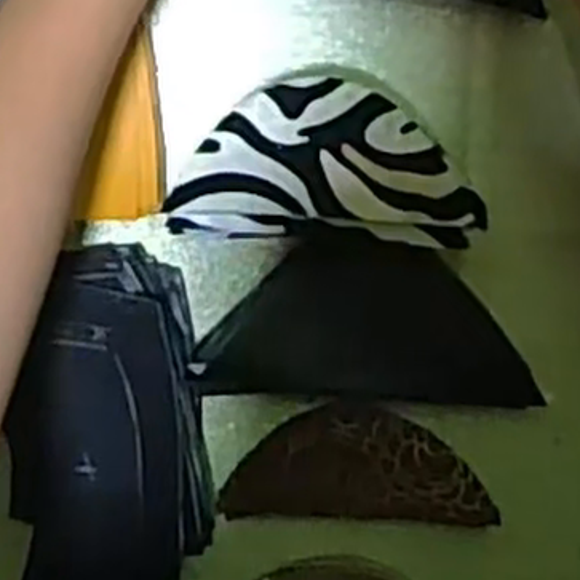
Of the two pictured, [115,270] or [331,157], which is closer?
[331,157]

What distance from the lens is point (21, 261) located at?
0.377 m

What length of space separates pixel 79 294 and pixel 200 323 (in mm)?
61

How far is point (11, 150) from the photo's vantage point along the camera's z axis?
1.238ft

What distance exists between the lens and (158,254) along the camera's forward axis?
1.721 feet

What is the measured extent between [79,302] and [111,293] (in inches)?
0.55

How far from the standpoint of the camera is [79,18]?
0.395m

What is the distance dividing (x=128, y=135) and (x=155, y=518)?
0.164 meters

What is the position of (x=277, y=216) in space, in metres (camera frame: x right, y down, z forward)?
(-0.005, -0.028, 0.455)

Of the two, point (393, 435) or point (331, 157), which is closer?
point (331, 157)

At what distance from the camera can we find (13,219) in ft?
1.231

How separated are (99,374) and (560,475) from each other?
21.3 cm

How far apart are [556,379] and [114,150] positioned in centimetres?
22.3

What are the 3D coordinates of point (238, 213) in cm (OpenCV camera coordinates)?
(-2.0, -3.0, 45.6)

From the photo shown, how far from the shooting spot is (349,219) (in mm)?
453

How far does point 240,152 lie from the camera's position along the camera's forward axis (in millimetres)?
448

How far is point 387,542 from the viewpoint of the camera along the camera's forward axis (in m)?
0.550

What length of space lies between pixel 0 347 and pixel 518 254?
0.254m

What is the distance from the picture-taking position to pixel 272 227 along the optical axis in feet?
1.516

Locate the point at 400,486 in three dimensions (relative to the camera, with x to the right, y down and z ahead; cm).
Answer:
(4.9, 8.6, 52.3)
